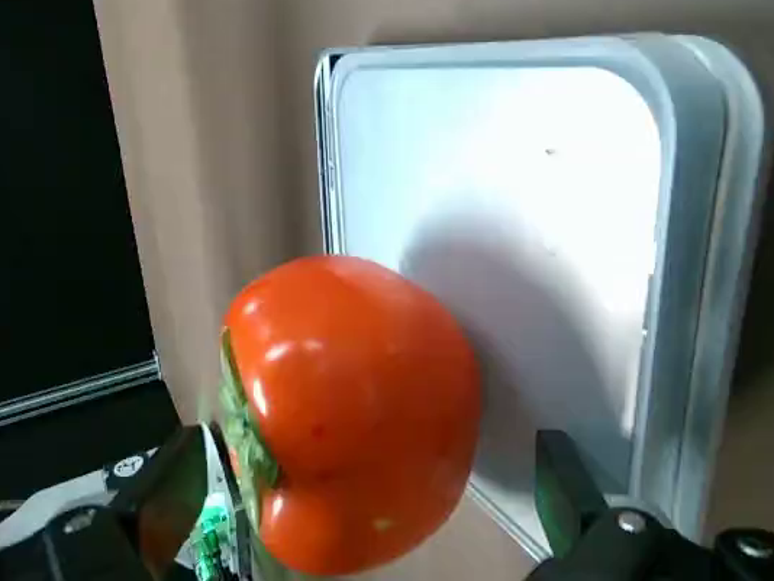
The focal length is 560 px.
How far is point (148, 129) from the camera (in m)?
0.84
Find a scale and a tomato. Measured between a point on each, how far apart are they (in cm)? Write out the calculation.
Scale: at (522, 177), depth ≈ 14.2 cm
Tomato: at (351, 409), depth ≈ 13.7 cm
Difference in the image plane ≈ 7.1 cm
Depth difference = 14.2 - 13.7 = 0.5 cm
Straight-line distance = √(difference in the image plane² + depth difference²) = √(7.1² + 0.5²) = 7.1 cm
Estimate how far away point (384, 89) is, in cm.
18.7
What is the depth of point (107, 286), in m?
1.36
